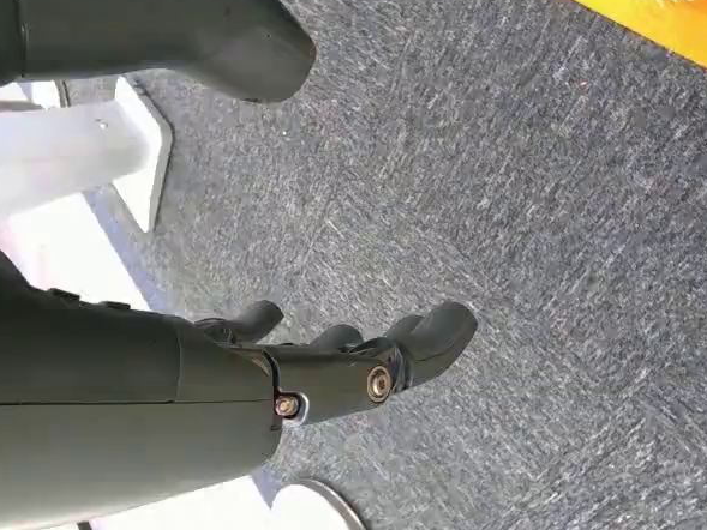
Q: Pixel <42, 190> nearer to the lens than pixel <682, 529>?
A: no
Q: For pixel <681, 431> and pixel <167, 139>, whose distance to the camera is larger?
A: pixel <167, 139>
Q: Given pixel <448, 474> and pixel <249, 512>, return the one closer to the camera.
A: pixel <448, 474>
